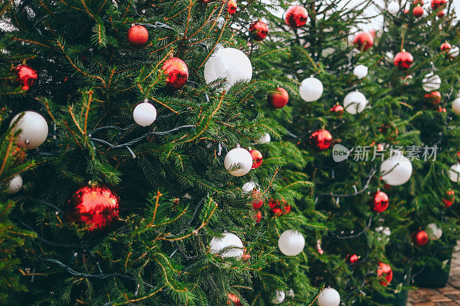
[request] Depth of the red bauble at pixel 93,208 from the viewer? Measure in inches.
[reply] ~42.3 inches
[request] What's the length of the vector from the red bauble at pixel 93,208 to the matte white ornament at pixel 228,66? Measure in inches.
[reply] ~23.2 inches
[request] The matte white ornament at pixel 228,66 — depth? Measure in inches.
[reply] ~52.1 inches
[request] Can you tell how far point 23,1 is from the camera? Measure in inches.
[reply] ~47.5 inches
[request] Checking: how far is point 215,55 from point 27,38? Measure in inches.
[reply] ~20.8 inches
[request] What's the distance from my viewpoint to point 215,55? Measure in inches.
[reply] ~51.8 inches
